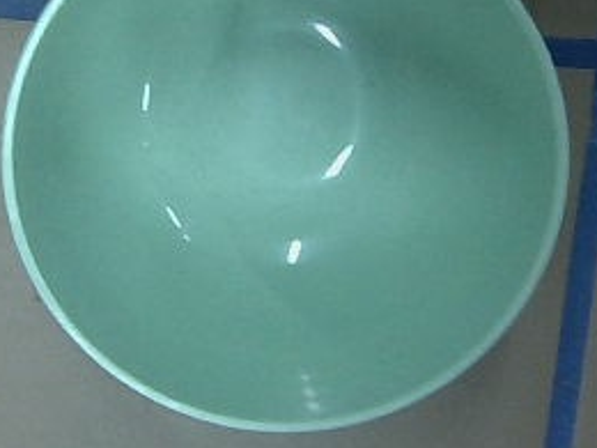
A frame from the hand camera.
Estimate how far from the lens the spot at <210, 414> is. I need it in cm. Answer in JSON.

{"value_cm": 30.2}

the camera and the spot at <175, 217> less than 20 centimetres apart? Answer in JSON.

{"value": false}

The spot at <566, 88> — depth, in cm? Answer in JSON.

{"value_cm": 35.2}

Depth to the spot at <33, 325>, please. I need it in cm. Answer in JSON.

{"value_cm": 36.4}

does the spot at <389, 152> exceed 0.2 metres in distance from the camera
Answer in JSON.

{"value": true}

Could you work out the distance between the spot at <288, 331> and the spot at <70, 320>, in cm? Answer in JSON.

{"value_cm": 7.5}

